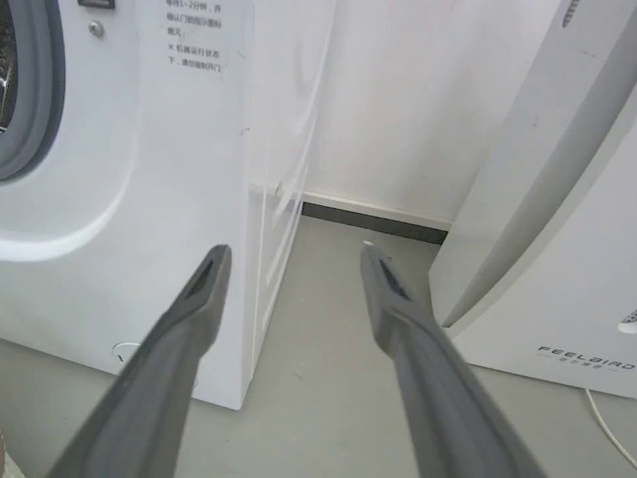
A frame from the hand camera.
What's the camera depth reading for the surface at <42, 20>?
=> Looking through the camera, the surface at <42, 20> is about 17.8 cm away.
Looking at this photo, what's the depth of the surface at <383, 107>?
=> From the lens, the surface at <383, 107> is about 66.8 cm away.
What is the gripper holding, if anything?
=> Nothing, it's empty
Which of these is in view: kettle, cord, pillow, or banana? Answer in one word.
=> Cord
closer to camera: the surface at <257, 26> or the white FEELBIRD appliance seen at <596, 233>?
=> Comparing how far the surface at <257, 26> and the white FEELBIRD appliance seen at <596, 233> are from the camera, the nearer is the surface at <257, 26>.
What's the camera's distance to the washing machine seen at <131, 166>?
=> Along the camera's viewing axis, the washing machine seen at <131, 166> is 21.2 cm out.
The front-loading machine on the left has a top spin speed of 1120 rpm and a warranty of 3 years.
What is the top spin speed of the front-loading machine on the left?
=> Its top spin speed is 1120 rpm.
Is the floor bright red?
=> No, it's grey
